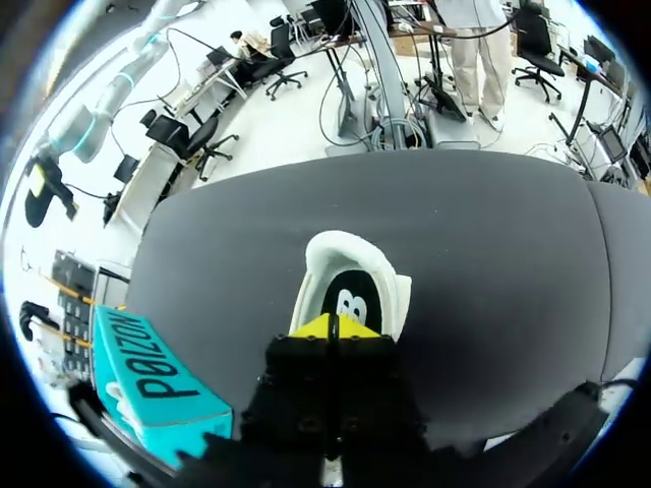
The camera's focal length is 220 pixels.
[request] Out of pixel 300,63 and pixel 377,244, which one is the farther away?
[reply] Pixel 300,63
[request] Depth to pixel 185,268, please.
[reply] 37 centimetres
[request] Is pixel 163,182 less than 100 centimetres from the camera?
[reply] Nope
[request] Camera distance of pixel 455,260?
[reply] 21 centimetres
